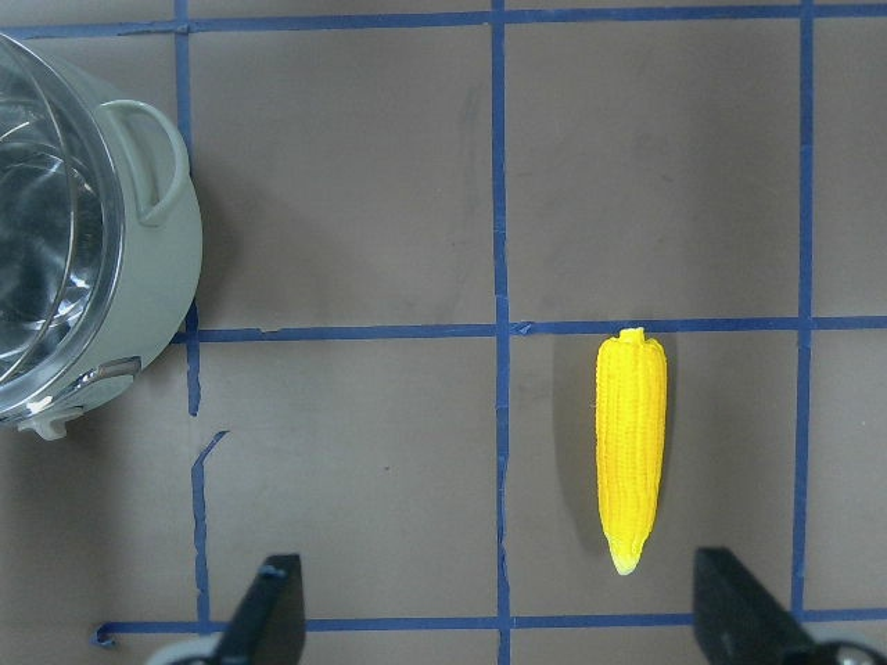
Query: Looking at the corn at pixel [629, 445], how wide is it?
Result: Around 2.0 inches
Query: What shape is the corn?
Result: Long and narrow, tapering at one end
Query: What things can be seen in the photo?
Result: A pot with a glass lid, a corn cob, tape lines and gripper fingers
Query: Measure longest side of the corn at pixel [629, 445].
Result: Around 7.3 inches
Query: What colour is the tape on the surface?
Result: Blue
